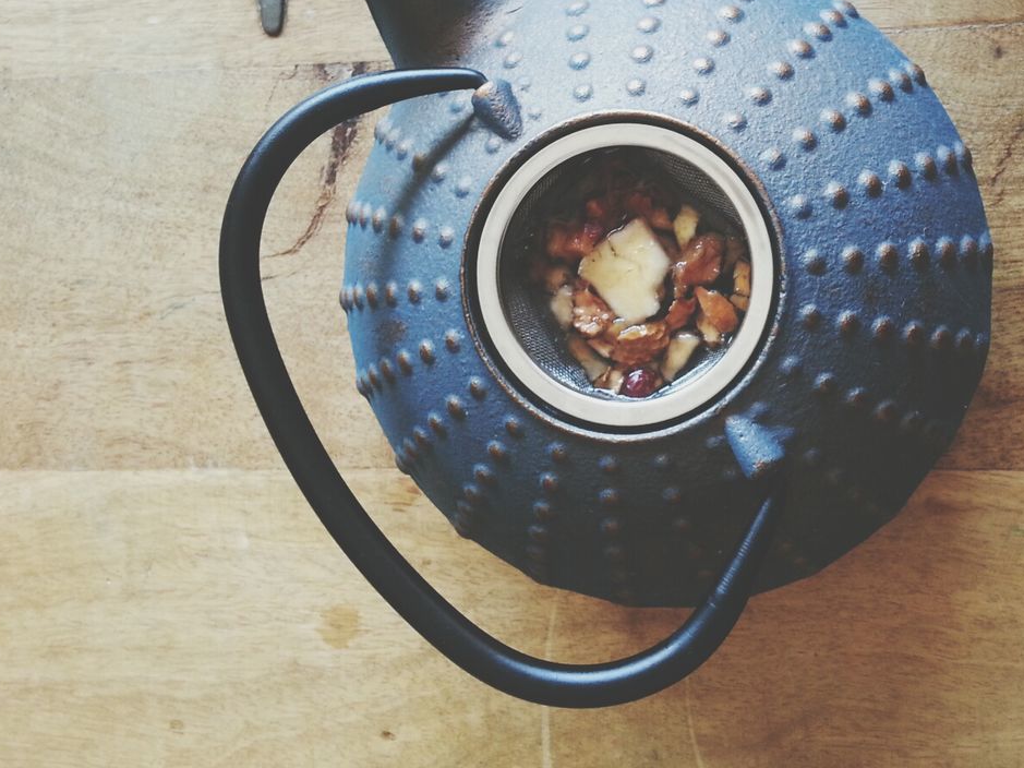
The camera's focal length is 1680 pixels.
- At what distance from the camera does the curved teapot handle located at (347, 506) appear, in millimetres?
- 368 mm or so.
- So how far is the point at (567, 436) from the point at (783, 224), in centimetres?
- Around 6.8 cm, point to point.
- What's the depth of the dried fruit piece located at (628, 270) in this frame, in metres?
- Approximately 0.395 m.
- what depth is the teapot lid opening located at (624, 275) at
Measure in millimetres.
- The camera is 395 mm from the teapot lid opening located at (624, 275).
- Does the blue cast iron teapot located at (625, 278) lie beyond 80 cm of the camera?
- No
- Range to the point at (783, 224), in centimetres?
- 37.8 cm.
